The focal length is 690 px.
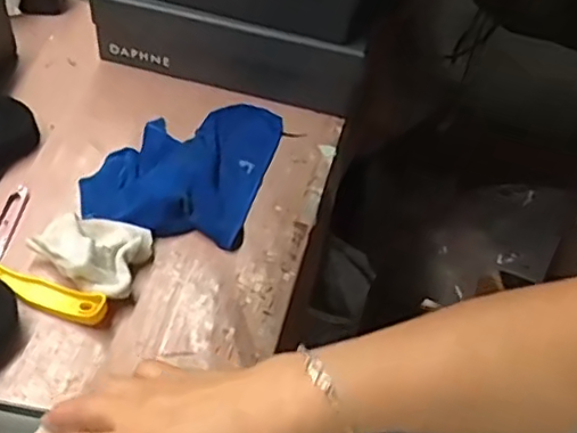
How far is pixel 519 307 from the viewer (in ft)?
1.316

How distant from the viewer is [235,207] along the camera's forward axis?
663 mm

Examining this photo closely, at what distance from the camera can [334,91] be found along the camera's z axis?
725 mm

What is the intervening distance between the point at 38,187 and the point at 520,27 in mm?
785

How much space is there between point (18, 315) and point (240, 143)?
28.3 cm

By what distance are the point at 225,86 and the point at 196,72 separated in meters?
0.036

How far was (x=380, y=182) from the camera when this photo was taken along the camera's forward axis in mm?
1096

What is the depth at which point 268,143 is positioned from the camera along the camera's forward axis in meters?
0.718

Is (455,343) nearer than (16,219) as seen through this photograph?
Yes

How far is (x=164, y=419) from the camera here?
372 mm

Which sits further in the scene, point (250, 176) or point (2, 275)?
point (250, 176)

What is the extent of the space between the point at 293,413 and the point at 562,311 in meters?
0.153

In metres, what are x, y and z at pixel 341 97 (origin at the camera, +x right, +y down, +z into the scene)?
(0.054, -0.125, 0.727)

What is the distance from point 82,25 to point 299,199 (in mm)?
346

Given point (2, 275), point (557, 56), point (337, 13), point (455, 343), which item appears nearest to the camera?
point (455, 343)

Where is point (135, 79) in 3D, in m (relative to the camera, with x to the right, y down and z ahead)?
(-0.174, -0.156, 0.760)

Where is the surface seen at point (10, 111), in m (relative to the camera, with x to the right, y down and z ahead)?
(-0.285, -0.108, 0.671)

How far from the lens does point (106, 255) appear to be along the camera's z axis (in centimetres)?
60.1

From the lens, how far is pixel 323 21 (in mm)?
663

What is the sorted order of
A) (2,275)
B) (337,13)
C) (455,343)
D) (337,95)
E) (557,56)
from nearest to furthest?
(455,343) → (2,275) → (337,13) → (337,95) → (557,56)

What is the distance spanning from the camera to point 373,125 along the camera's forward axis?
1037 mm

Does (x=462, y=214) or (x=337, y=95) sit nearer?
(x=337, y=95)

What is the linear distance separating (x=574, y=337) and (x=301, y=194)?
341 millimetres
